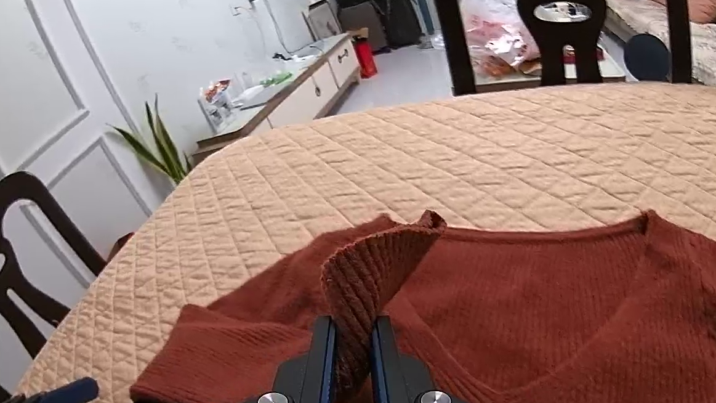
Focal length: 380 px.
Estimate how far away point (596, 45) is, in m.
0.408
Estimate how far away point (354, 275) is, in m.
0.118
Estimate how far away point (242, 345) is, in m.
0.202
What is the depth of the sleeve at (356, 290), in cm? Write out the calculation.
True span ≈ 2.4 cm
Edge pixels: (321, 272), (386, 306)
Apparent span = sqrt((386 - 321)^2 + (306 - 272)^2) = 73 px
Distance = focal length * true span / apparent span = 380 * 2.4 / 73 = 12.5 cm
